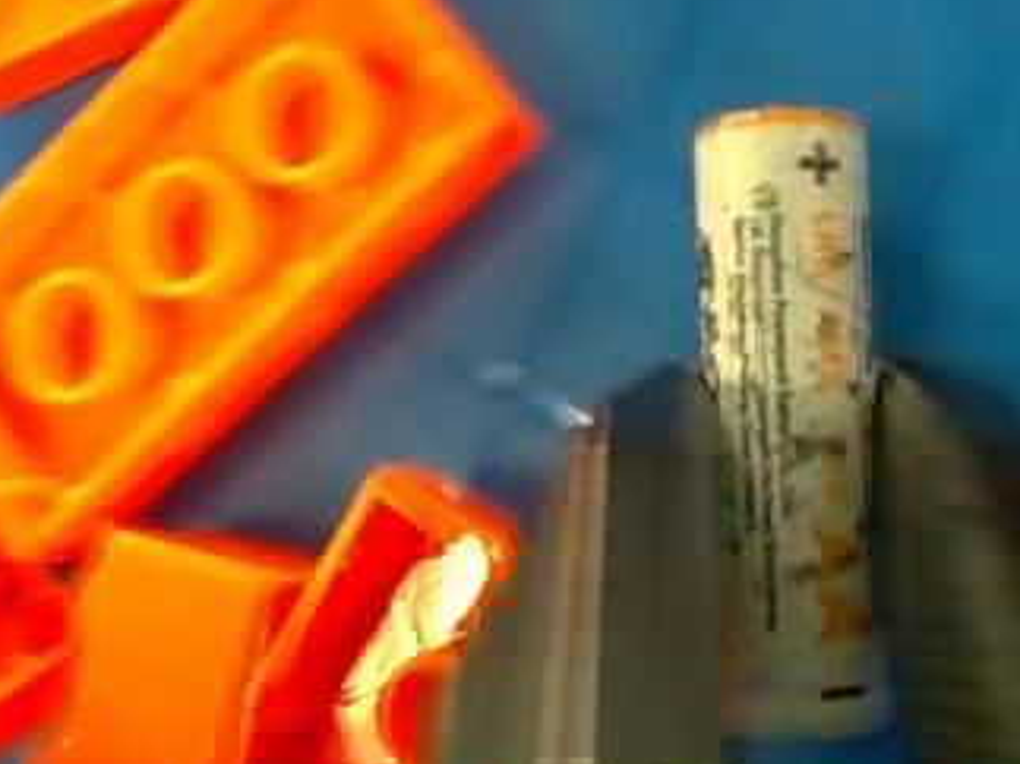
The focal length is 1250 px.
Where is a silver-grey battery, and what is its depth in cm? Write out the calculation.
Position in the image: (784, 374)
Endpoints: (778, 107), (804, 735)
Span in pixels = sqrt((804 - 778)^2 + (735 - 107)^2) = 629 px
Real span: about 4.8 cm
Depth = focal length * real span / span in pixels = 1250 * 4.8 / 629 = 9.5 cm
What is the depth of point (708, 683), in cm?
6.4
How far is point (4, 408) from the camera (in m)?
0.123
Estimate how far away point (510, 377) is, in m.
0.117
